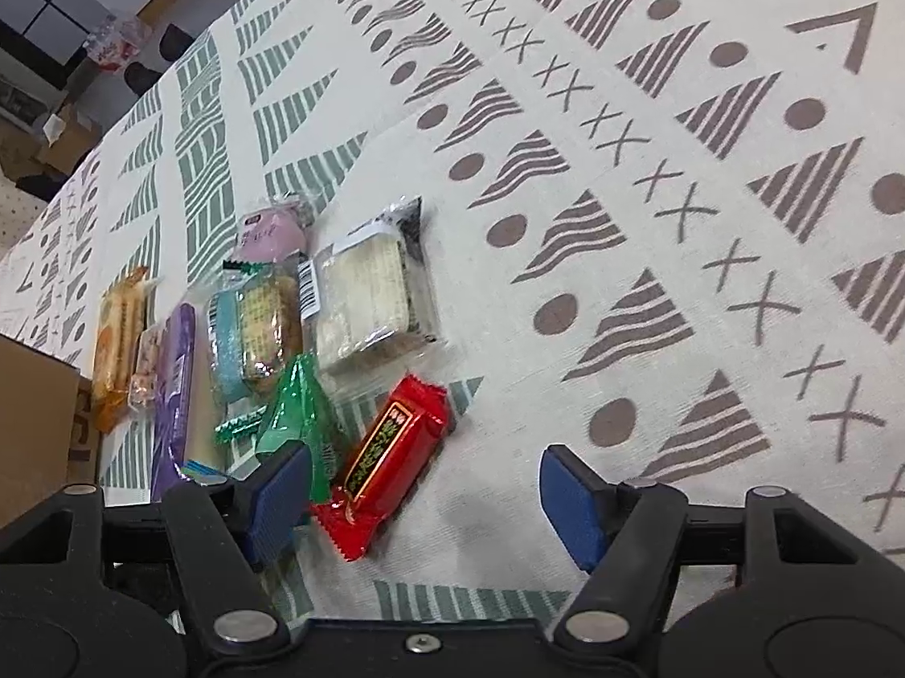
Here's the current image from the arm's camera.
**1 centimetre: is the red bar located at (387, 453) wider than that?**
Yep

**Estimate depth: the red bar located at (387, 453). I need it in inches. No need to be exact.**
8

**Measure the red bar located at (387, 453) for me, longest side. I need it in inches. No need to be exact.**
3

